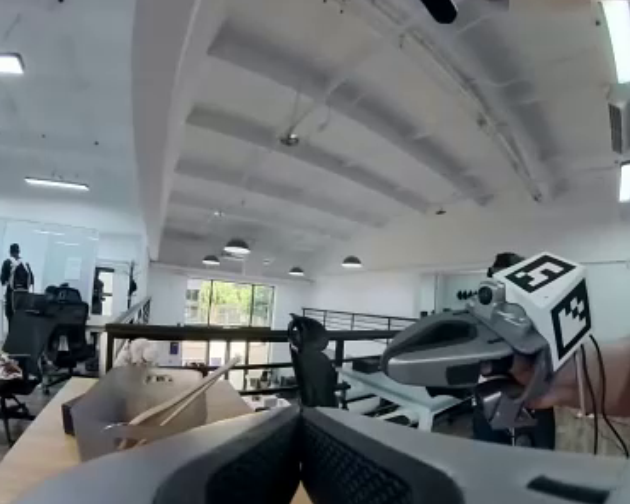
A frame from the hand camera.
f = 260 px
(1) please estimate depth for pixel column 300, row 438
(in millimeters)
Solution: Somewhere near 89 mm.
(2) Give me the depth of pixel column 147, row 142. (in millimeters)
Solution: Depth: 1410 mm.
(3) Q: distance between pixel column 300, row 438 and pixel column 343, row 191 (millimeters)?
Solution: approx 5478 mm
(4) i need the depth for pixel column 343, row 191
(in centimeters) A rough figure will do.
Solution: Depth: 537 cm.
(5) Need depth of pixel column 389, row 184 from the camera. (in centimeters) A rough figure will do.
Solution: It's 507 cm away.
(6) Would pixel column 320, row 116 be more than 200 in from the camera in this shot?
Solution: No
